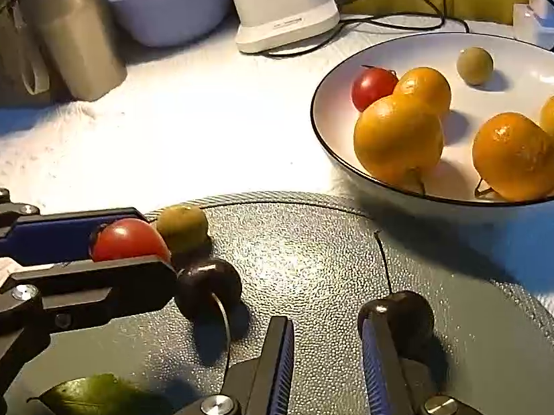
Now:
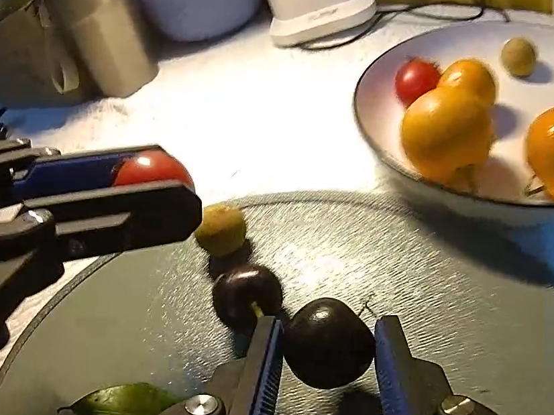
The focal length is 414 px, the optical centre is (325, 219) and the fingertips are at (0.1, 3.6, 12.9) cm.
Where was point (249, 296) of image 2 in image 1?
[208, 287]
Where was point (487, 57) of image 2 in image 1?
[443, 65]
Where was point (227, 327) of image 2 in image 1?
[188, 319]
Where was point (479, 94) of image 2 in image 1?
[430, 101]
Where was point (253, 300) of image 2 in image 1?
[212, 291]
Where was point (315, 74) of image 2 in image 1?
[277, 80]
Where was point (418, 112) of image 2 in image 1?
[370, 118]
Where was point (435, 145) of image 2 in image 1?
[386, 148]
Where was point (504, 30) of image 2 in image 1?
[462, 40]
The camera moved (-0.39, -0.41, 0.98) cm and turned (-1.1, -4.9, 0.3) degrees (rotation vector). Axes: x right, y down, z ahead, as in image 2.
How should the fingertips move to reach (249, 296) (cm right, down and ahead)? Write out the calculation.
Match in image 1: (208, 287)
Lens distortion: too large to triangulate
Depth by eye ~ 15.1 cm
Right of the camera = (x - centre x) * depth / focal length = (249 - 325) * 15.1 / 414 = -2.8 cm
Down from the camera = (y - centre y) * depth / focal length = (296 - 219) * 15.1 / 414 = 2.8 cm
From the fingertips = (right, down, depth) - fingertips = (-2.8, 2.8, 15.1) - (0.1, 3.6, 12.9) = (-2.9, -0.8, 2.2) cm
Between the fingers? no
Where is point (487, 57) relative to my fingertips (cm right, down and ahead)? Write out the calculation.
Match in image 1: (443, 65)
Lens distortion: too large to triangulate
Depth by eye ~ 24.9 cm
Right of the camera ~ 10.9 cm
Down from the camera ~ -11.0 cm
From the fingertips = (right, down, depth) - fingertips = (10.9, -11.0, 24.9) - (0.1, 3.6, 12.9) = (10.8, -14.6, 12.0) cm
Between the fingers? no
